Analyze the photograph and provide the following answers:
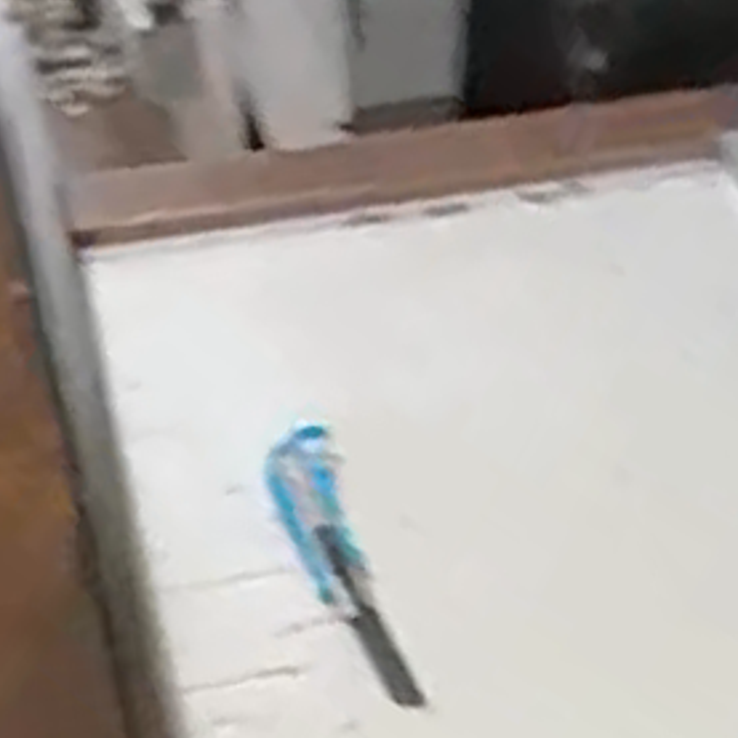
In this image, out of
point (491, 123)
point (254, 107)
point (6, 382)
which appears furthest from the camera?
point (254, 107)

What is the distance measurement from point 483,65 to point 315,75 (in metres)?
0.442

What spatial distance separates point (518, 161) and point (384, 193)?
102 mm

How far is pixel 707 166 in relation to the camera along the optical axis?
1.262 meters

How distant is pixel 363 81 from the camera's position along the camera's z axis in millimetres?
1580

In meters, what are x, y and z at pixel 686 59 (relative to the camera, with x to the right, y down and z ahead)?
(0.290, -0.280, 1.622)

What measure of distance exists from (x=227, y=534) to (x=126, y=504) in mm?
62

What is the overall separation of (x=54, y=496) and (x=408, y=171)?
58.9cm

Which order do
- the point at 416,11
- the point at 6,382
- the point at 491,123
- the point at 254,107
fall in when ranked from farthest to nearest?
the point at 254,107
the point at 416,11
the point at 491,123
the point at 6,382

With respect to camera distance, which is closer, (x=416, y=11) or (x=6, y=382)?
(x=6, y=382)

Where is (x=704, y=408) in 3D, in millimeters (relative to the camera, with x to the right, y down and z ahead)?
(226, 27, 1167)

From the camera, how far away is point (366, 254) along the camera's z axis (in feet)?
4.193

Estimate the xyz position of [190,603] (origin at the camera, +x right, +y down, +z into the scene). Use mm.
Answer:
(-100, 131, 957)

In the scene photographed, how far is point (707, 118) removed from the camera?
1317 mm

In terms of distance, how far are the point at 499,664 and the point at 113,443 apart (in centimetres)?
26.9

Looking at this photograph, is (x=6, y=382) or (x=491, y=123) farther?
(x=491, y=123)

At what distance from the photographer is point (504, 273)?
1256 mm

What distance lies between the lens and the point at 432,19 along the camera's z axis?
5.013ft

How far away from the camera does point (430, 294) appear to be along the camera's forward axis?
1.267m

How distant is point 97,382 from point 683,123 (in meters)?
0.503

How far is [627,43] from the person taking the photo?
1.703 meters

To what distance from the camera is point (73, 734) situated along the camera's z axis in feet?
2.281
